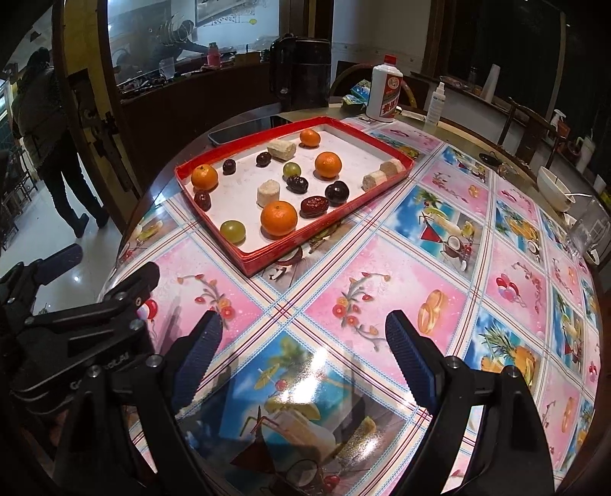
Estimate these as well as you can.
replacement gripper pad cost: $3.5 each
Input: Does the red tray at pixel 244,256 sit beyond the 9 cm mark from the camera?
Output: yes
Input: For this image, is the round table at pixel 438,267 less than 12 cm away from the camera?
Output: no
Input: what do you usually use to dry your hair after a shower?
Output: a towel or hair dryer
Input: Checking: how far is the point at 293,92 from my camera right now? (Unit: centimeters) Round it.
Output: The depth at the point at 293,92 is 56 cm.
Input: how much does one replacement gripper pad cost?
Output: $3.5 each
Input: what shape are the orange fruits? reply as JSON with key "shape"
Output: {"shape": "round"}
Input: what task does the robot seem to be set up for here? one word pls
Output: Sorting
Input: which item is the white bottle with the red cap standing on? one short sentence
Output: The white bottle is standing on the table.
